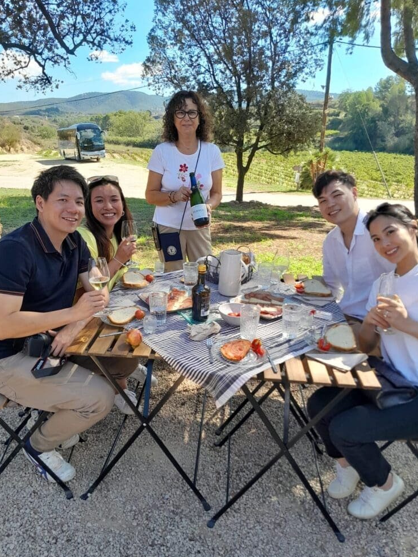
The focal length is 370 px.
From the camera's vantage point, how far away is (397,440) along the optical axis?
5.85ft

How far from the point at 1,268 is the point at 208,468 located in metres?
1.70

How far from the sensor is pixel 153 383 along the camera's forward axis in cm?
315

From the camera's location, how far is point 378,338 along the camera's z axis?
2058 mm

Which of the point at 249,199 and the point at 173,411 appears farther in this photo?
the point at 249,199

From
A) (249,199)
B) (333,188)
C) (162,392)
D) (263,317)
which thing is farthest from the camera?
(249,199)

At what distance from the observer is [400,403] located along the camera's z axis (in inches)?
70.0

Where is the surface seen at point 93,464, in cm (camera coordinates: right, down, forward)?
(-75, 120, 236)

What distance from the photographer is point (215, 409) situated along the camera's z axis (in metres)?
2.85

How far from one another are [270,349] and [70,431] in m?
1.26

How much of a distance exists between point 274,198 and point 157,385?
556 inches

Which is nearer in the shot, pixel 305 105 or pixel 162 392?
pixel 162 392

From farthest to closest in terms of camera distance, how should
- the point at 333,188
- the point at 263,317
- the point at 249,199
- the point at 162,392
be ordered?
the point at 249,199 → the point at 162,392 → the point at 333,188 → the point at 263,317

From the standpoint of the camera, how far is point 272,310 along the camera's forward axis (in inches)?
85.1

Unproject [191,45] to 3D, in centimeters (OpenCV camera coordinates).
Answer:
(-57, -767, 1220)

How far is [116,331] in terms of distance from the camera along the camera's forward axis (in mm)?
1993

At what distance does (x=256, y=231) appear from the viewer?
8971 mm

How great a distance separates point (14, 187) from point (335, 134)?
69.9m

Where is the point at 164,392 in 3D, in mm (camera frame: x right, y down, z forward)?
(-375, 960, 3083)

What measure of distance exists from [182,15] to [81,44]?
16.6ft

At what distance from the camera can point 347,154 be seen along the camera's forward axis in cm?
5536

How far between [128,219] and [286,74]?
39.7ft

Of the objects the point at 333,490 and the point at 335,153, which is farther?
the point at 335,153
